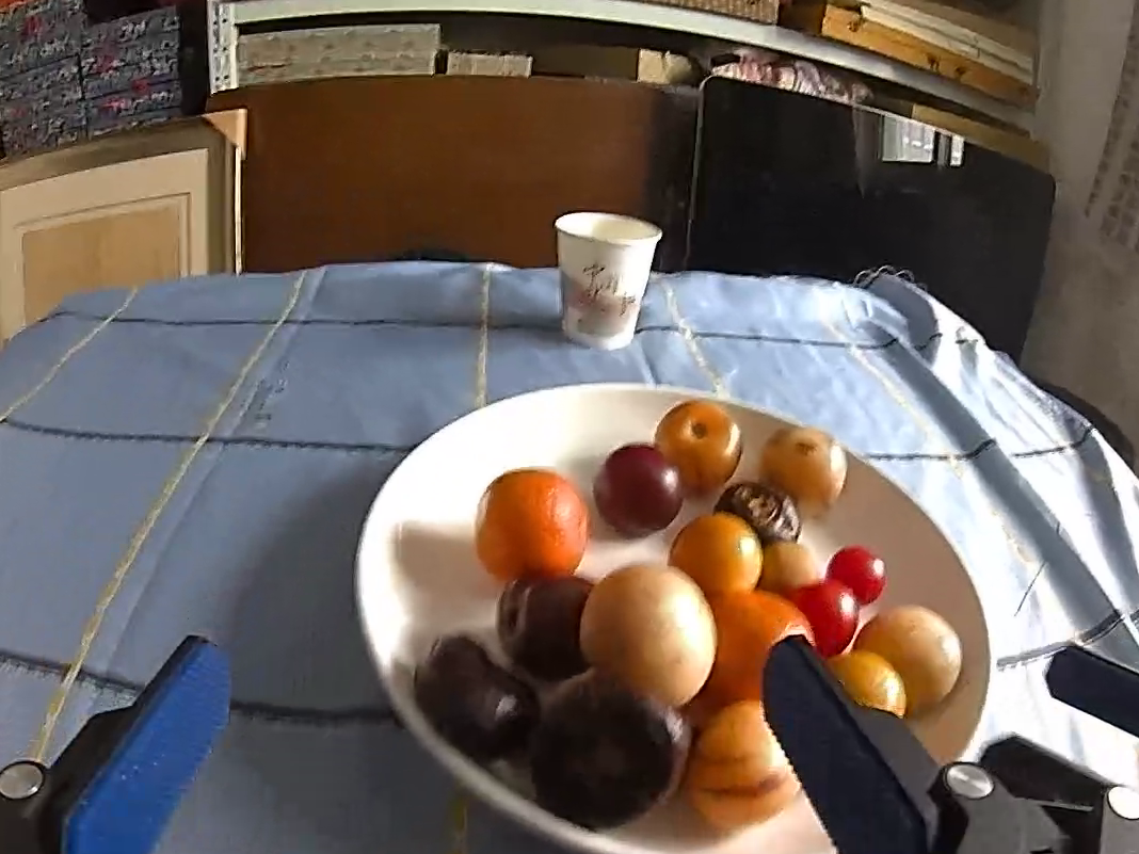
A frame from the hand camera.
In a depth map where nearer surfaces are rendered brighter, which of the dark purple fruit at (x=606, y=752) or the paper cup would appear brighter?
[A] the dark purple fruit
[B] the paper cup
A
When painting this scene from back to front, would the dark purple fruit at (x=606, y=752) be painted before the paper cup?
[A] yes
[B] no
B
